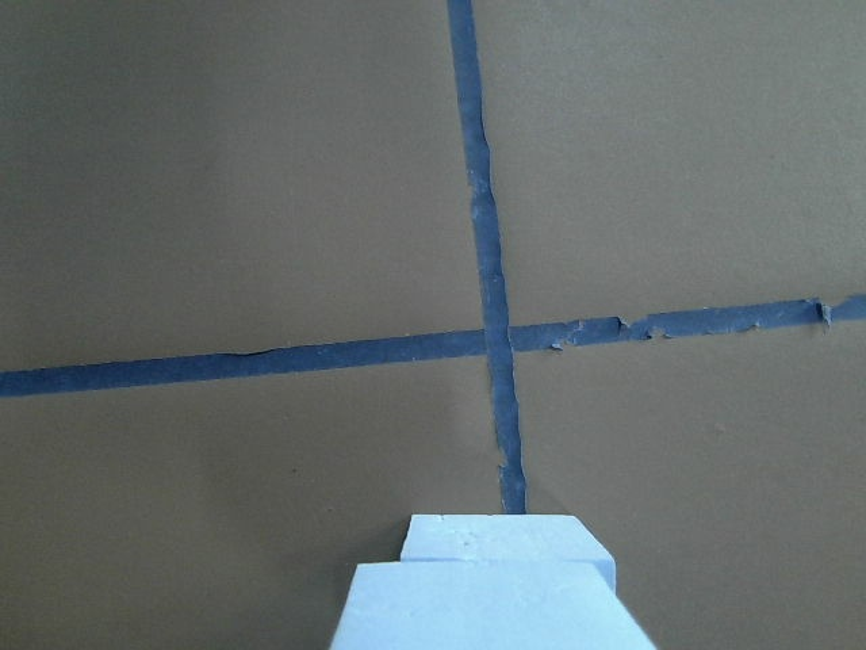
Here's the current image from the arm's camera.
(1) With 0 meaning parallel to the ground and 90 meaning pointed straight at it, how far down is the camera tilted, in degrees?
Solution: 85°
